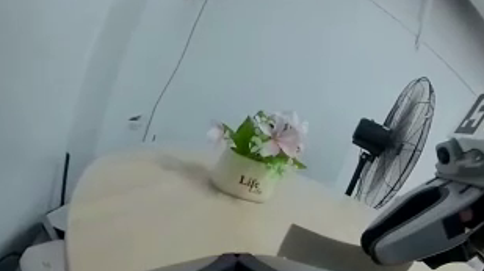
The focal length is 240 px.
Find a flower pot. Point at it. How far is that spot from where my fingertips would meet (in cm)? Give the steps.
Where the fingertips would meet: pixel (252, 245), depth ≈ 11.0 cm
Flower pot: pixel (242, 177), depth ≈ 41.8 cm
Ahead = object depth − fingertip depth = 41.8 − 11.0 = 30.8 cm
Right of the fingertips ≈ 0.3 cm
Down from the fingertips ≈ 2.0 cm
Total distance = √(ahead² + right² + down²) = √(30.8² + 0.3² + 2.0²) = 30.9 cm
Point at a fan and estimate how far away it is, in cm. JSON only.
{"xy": [392, 148], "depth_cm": 109.6}
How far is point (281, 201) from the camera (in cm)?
51.6
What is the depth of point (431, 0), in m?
1.656
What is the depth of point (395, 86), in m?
1.768
